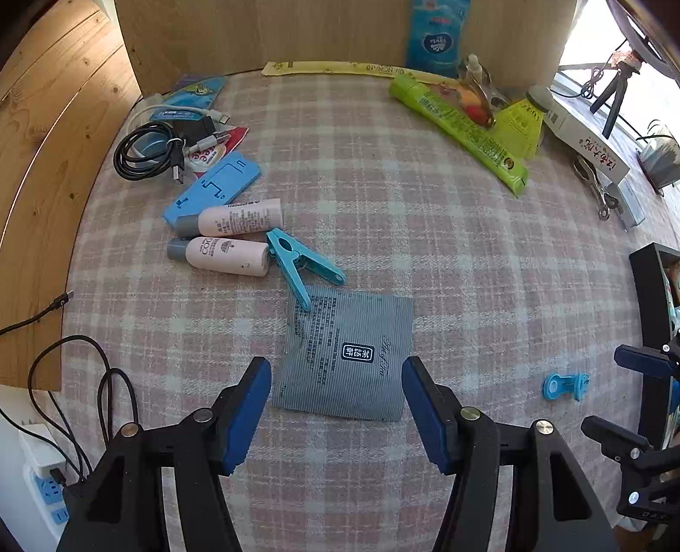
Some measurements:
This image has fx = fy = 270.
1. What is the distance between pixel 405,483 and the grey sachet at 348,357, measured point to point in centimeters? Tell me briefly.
Straight line: 8.9 centimetres.
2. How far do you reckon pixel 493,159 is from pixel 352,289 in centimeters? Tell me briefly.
Close to 16.4 centimetres.
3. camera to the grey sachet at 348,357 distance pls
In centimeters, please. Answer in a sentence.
The grey sachet at 348,357 sits about 14.6 centimetres away.
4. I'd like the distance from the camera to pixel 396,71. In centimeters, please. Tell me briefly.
Looks like 22.3 centimetres.
